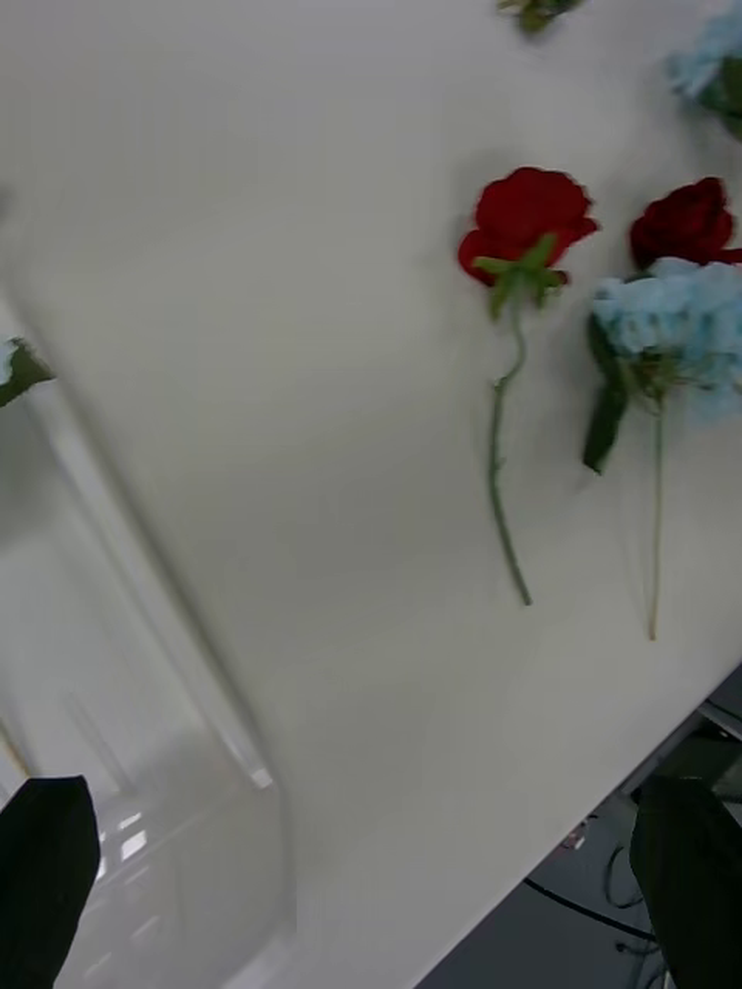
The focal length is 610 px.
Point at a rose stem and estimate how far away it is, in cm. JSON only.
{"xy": [498, 390], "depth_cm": 45.6}
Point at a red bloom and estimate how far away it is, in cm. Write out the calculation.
Pixel: (517, 214)
Endpoints: (459, 257), (583, 191)
Size in pixels = √((583 - 459)² + (257 - 191)²) = 140 px
Actual size ≈ 9.0 cm
Distance = focal length × actual size / size in pixels = 610 × 9.0 / 140 = 39.2 cm
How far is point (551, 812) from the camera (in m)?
0.487
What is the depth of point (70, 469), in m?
0.301
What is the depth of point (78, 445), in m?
0.302
